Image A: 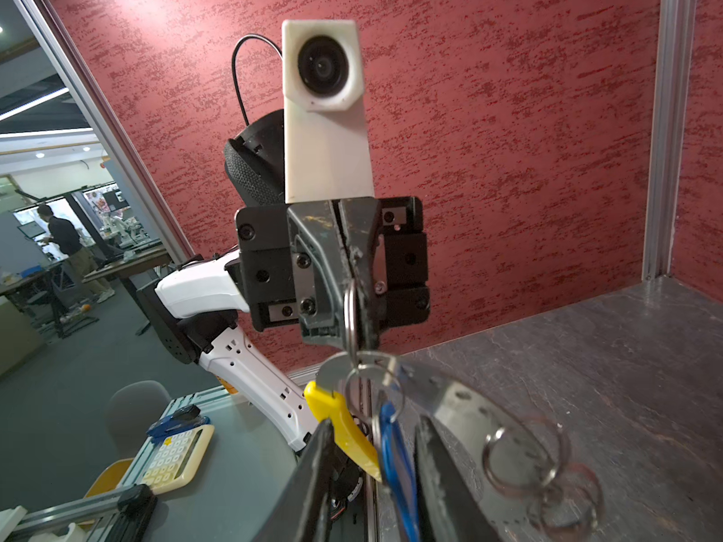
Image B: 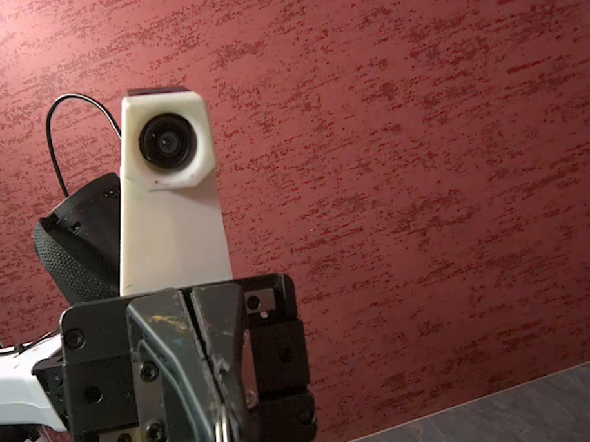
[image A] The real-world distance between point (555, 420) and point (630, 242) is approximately 471 mm.
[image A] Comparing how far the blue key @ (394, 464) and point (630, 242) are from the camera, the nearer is the blue key @ (394, 464).
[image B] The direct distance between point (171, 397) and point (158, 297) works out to 35 mm.
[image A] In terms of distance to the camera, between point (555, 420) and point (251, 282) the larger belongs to point (555, 420).
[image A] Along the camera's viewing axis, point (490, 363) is 639 mm out.
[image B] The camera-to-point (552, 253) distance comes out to 767 mm.
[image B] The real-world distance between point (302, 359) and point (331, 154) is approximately 485 mm.
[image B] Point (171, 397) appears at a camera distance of 149 mm.
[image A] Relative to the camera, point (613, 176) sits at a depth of 632 mm.
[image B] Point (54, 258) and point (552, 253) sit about 755 mm from each other.
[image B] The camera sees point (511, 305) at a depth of 774 mm.
